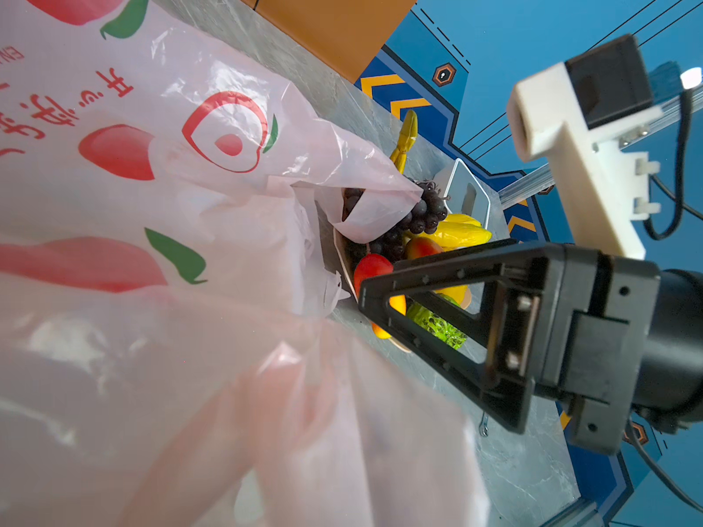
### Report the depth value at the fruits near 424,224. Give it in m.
Around 0.341m.

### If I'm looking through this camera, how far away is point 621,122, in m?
0.115m, roughly.

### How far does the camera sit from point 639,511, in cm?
54.8cm or so.

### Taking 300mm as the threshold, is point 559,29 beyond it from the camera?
Yes.

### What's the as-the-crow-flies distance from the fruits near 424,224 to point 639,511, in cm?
They're about 71.7cm apart.

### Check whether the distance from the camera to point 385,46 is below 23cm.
No.

